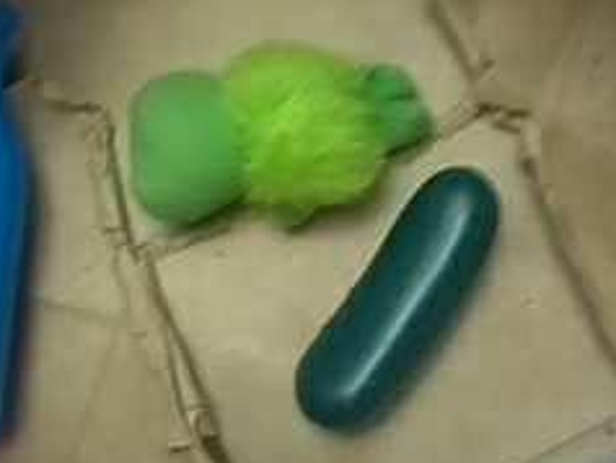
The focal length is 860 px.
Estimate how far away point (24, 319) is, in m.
0.227
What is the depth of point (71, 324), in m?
0.226
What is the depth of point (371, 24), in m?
0.231
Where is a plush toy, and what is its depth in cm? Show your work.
Position in the image: (288, 133)
Edges: (130, 134), (428, 134)
Size in the image = 428 − 130 = 298 px
Physical size ≈ 7.5 cm
Distance = focal length × physical size / size in the image = 860 × 7.5 / 298 = 21.6 cm
